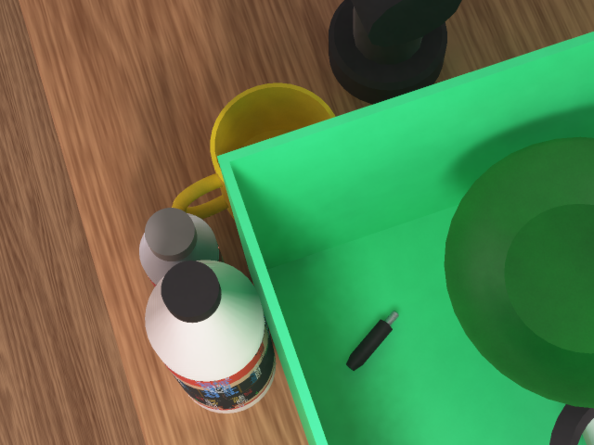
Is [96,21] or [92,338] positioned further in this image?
[92,338]

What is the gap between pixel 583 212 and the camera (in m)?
0.668

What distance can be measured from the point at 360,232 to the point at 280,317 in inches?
9.22

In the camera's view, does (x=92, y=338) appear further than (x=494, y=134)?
Yes

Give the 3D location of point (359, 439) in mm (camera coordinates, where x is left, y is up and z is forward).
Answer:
(-42, -144, 766)

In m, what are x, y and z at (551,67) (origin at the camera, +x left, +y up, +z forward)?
(-0.138, 0.084, 0.627)

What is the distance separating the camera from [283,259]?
0.794 metres

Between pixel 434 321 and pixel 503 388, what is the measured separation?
6.4 cm

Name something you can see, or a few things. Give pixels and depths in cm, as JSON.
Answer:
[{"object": "bottle", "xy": [212, 335], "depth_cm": 61.8}]

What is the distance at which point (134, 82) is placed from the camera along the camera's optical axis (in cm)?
85.5

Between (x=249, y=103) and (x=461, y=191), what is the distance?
0.513ft

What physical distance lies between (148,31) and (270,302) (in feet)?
1.184

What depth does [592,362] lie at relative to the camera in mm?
630

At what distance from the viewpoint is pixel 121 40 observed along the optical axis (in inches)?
34.11

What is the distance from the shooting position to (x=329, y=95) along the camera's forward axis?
0.846 meters

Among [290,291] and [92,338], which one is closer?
[290,291]

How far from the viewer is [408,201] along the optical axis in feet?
2.518

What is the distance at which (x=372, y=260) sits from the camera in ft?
2.637
